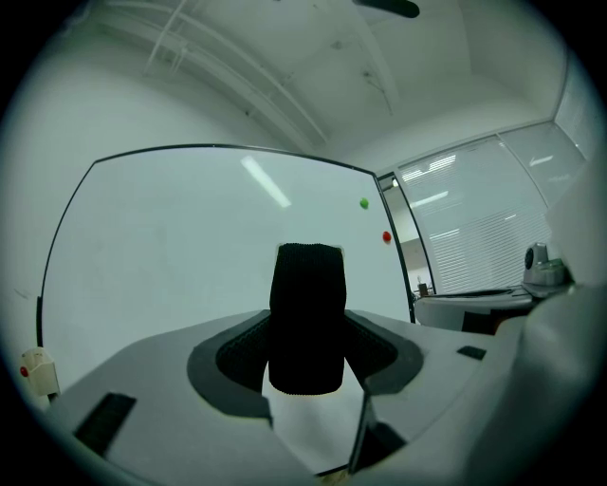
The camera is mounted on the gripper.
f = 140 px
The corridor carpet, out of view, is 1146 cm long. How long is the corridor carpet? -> The corridor carpet is 1146 cm long.
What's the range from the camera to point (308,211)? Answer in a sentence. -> The camera's distance to point (308,211) comes out to 33.2 centimeters.
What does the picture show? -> A fisheye view past a gripper shows a large whiteboard in a white room, with a window with blinds on the right.
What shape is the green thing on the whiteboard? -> The green thing on the whiteboard is round.
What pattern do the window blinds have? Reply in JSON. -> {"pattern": "horizontal stripes"}
